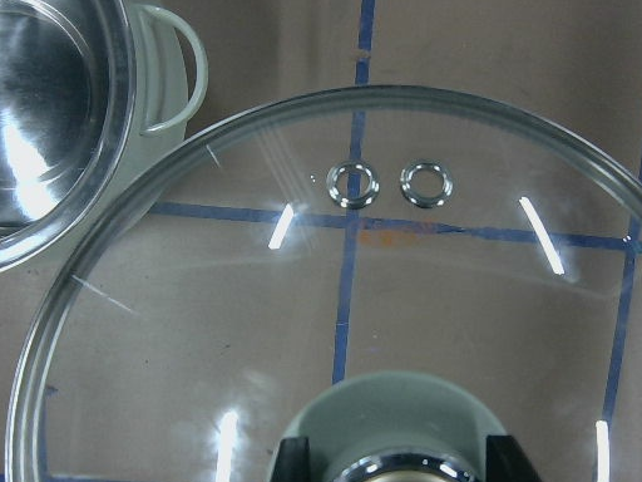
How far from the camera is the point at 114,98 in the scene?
1.100ft

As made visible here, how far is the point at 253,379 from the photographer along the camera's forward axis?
0.477 metres

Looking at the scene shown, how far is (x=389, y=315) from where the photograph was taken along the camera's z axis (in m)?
0.469

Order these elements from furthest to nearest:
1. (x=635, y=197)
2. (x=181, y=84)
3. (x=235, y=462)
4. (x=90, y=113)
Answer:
(x=235, y=462) → (x=90, y=113) → (x=181, y=84) → (x=635, y=197)

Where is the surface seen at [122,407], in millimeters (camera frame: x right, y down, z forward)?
(-163, 137, 484)

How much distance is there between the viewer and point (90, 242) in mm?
201

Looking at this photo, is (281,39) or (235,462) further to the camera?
(235,462)

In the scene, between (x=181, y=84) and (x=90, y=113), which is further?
(x=90, y=113)

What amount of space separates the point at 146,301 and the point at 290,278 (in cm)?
11.8

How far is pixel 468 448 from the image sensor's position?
0.143 m

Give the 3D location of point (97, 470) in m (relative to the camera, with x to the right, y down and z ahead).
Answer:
(-0.186, 0.191, 0.491)

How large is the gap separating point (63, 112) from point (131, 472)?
29.2 centimetres

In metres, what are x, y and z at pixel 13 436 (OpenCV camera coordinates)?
(-0.099, 0.063, 0.191)

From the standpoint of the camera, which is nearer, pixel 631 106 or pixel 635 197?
pixel 635 197

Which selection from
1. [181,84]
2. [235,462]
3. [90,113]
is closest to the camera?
[181,84]

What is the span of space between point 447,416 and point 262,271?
1.096 feet

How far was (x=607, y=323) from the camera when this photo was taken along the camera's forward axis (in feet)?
1.515

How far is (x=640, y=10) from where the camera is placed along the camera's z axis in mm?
443

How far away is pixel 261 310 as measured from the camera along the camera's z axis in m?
0.474

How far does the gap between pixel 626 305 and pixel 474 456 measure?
15.03 inches

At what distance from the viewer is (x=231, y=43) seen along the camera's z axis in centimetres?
45.1

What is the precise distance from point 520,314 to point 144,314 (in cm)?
30.6

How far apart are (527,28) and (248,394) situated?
367 mm
